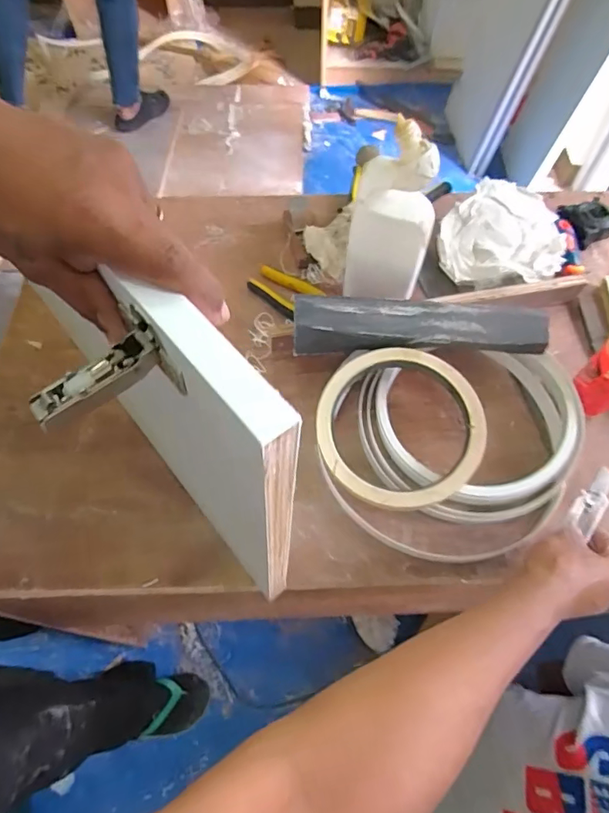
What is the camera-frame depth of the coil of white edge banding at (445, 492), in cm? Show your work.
Opposite edges: (316, 441), (582, 441)
True span across the view ≈ 30.2 cm
Span in the image = 582 - 316 = 266 px
Focal length ≈ 500 px
Distance = focal length · true span / span in the image = 500 · 30.2 / 266 = 56.8 cm
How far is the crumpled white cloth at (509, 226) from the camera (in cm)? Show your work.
Opposite edges: (437, 236), (565, 236)
True span across the view ≈ 18.4 cm
Span in the image = 565 - 437 = 128 px
Distance = focal length · true span / span in the image = 500 · 18.4 / 128 = 71.9 cm
